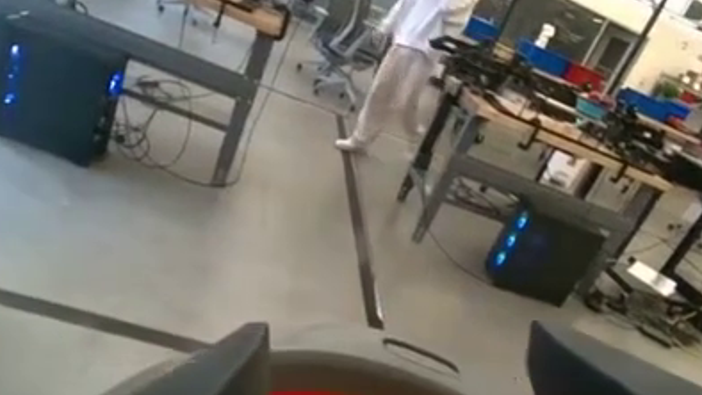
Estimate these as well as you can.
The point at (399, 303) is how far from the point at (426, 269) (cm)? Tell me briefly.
55 cm
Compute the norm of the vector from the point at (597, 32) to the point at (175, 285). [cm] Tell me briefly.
Straight line: 380 cm.
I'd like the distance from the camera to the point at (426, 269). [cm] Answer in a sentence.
The camera is 331 cm from the point at (426, 269).
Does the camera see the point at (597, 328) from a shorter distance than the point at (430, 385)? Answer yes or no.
no
